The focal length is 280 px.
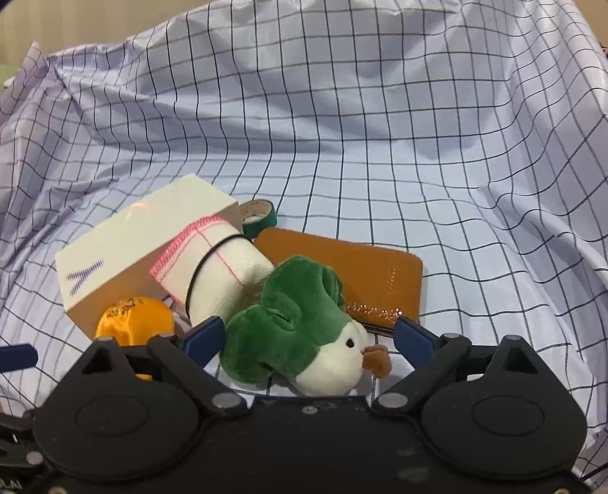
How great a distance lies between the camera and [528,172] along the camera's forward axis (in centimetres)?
26.0

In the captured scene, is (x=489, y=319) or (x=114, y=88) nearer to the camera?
(x=489, y=319)

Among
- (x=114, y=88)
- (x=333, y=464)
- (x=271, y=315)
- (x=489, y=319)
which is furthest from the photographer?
(x=114, y=88)

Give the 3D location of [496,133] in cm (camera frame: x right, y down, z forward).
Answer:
(26.3, -16.6, 31.6)

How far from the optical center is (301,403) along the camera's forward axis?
0.056 m

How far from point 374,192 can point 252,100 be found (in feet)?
0.737

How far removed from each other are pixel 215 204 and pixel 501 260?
10.94 inches

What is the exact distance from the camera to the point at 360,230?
0.291m

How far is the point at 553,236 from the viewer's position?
216 mm

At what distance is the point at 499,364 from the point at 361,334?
0.296 ft

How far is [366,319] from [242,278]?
9.1 centimetres

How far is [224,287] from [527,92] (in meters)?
0.410

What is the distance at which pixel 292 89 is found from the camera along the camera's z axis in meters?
0.354

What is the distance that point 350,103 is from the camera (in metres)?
0.360

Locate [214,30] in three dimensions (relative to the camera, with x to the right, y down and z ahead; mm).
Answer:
(-141, -321, 305)

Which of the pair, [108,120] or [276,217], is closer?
[276,217]

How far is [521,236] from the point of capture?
0.259 m

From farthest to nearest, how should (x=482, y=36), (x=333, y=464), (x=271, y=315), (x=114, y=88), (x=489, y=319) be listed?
(x=114, y=88) → (x=482, y=36) → (x=489, y=319) → (x=271, y=315) → (x=333, y=464)

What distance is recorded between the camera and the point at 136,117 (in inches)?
14.00

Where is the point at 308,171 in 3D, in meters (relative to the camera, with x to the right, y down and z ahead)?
(-0.004, -0.108, 0.376)

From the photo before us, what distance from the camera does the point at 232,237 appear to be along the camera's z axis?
0.188 m

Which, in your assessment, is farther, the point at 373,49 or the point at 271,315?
the point at 373,49

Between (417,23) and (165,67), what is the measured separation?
1.227ft
